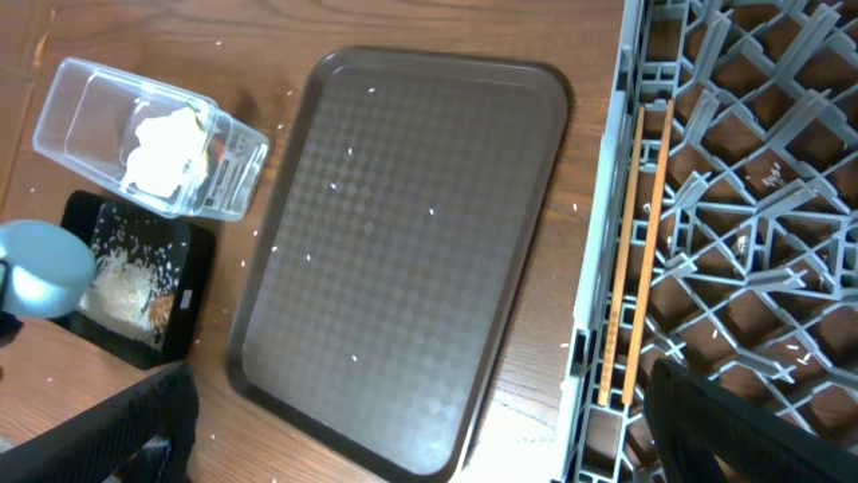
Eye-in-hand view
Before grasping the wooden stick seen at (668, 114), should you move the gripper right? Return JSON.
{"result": true}
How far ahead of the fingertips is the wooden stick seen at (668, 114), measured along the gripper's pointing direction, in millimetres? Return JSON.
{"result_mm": 282}
